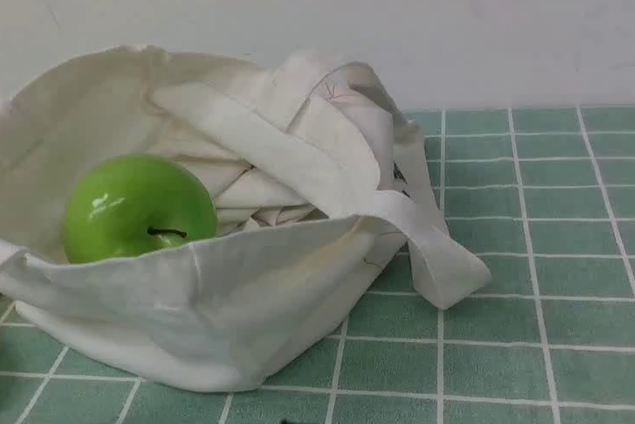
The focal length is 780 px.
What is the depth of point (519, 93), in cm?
59.4
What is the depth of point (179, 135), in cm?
47.9
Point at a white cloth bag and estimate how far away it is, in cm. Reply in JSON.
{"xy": [196, 314], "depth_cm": 31.8}
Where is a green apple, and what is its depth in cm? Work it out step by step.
Pixel: (138, 211)
Edge pixels: (64, 221), (205, 187)
Apparent size = sqrt((205 - 64)**2 + (221 - 187)**2) = 145 px
Actual size ~ 7.5 cm
Distance from the camera = focal length * actual size / apparent size = 780 * 7.5 / 145 = 40.3 cm
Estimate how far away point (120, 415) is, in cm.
36.3
